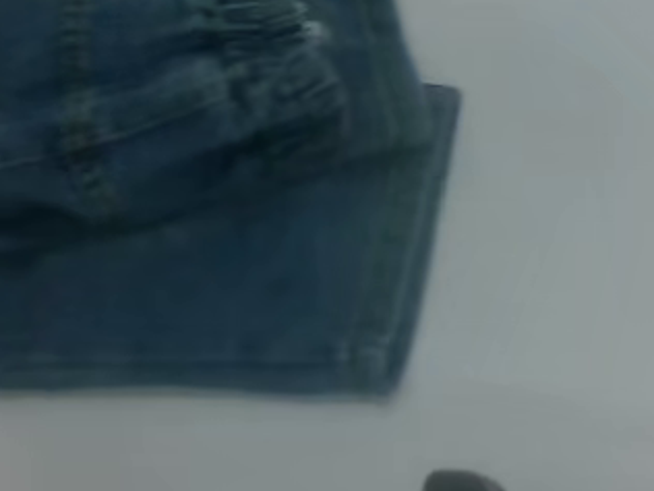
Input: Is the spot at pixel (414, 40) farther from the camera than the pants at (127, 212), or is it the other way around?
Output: The spot at pixel (414, 40)
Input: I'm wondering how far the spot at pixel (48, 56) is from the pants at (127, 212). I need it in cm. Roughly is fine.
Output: About 9 centimeters
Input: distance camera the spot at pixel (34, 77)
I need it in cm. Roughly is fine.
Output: About 56 centimeters
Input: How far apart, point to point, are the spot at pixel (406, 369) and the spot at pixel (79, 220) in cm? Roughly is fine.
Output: About 15 centimeters
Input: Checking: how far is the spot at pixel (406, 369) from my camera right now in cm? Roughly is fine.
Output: About 51 centimeters
